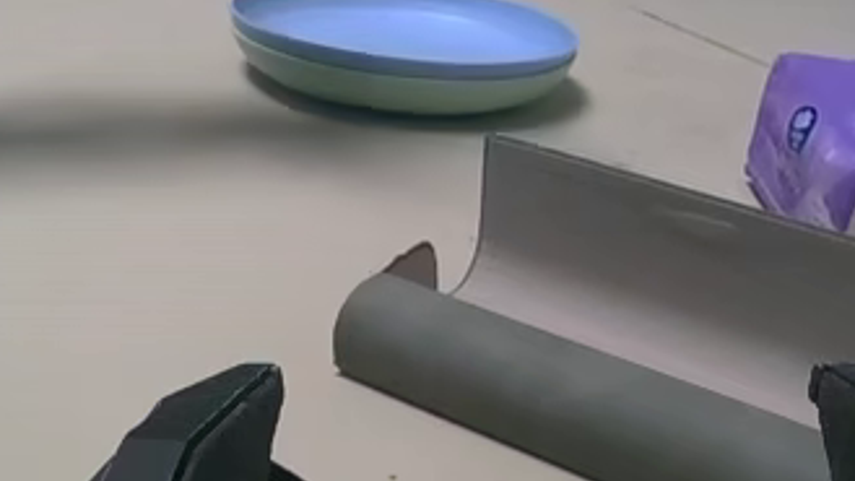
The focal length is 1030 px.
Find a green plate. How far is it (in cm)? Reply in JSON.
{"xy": [404, 87], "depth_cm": 48.3}
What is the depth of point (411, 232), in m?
0.39
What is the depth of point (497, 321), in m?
0.28
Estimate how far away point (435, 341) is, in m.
0.28
